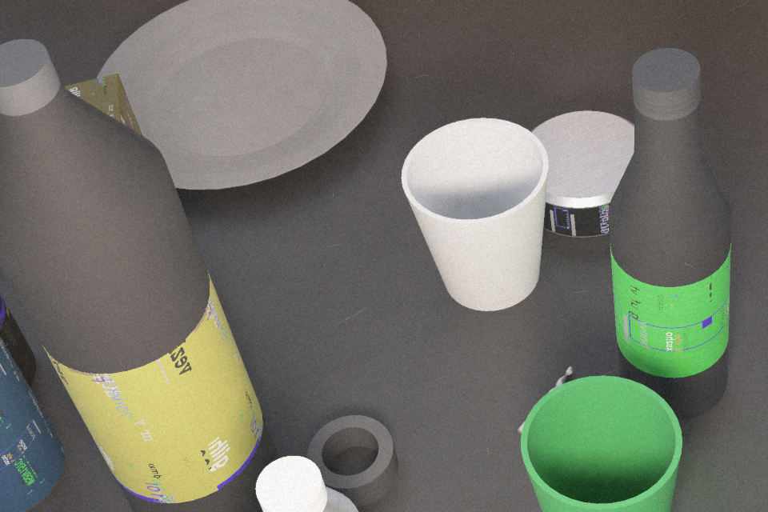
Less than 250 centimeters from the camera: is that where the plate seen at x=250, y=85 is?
yes
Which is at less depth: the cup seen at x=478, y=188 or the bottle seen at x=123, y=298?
bottle
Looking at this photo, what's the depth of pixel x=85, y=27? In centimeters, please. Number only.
112.4
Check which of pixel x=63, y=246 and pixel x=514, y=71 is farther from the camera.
pixel x=514, y=71
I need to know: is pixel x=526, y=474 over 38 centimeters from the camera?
yes
